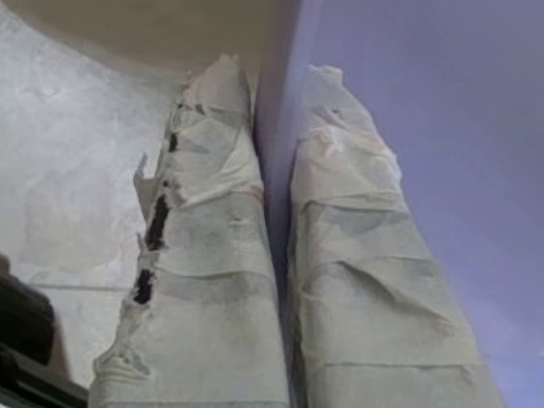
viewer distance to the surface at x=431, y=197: 16.7 centimetres.
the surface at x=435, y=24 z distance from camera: 15.8 centimetres.
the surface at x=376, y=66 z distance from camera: 15.4 centimetres.
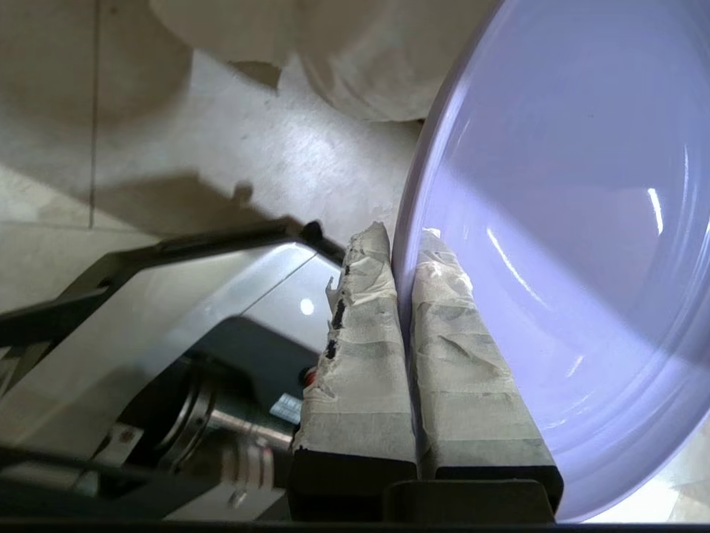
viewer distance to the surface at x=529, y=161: 16.1 centimetres.
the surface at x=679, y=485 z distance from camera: 143.5 centimetres.
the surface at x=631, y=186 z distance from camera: 18.0 centimetres.
